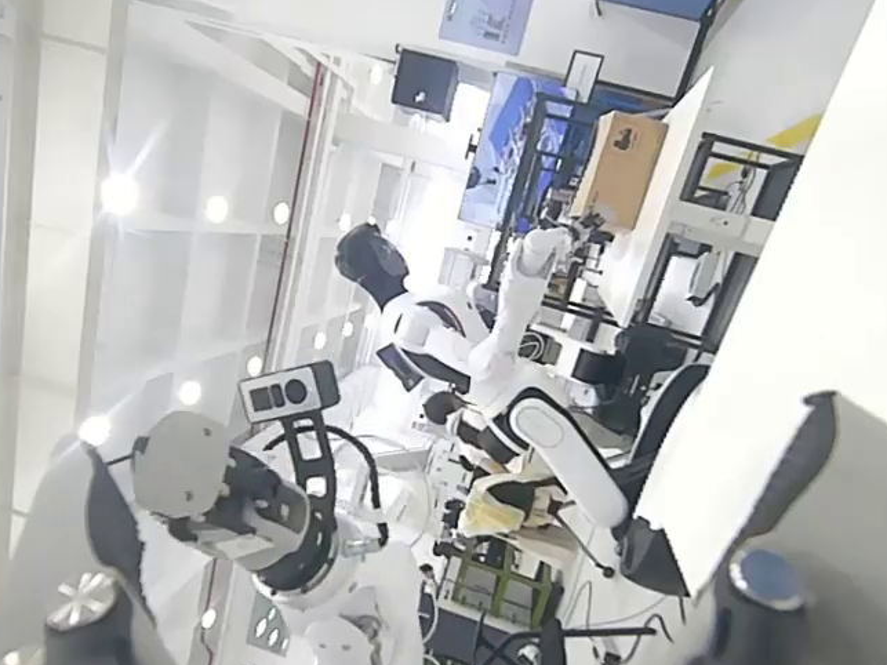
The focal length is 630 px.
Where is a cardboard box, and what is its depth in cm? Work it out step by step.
Pixel: (626, 142)
Opposite edges: (603, 218), (636, 114)
Size in pixels = √((636 − 603)² + (218 − 114)²) = 109 px
Actual size ≈ 28.1 cm
Depth = focal length × actual size / size in pixels = 630 × 28.1 / 109 = 162.4 cm
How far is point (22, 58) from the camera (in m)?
3.827
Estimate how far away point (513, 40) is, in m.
4.653
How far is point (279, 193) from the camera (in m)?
6.253
